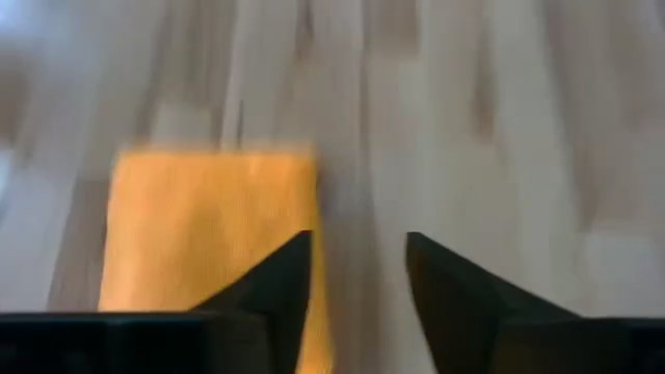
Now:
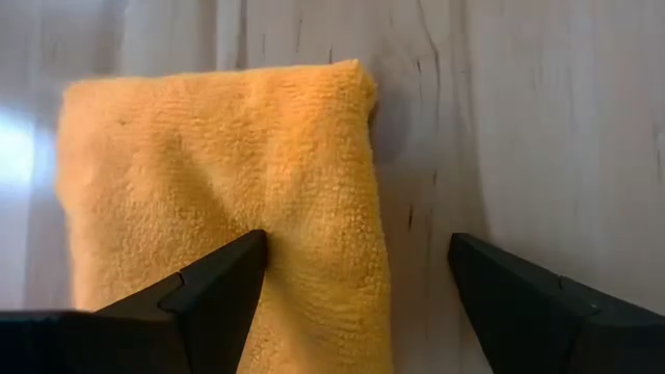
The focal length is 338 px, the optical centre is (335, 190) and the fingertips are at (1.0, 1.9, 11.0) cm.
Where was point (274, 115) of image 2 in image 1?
[264, 183]
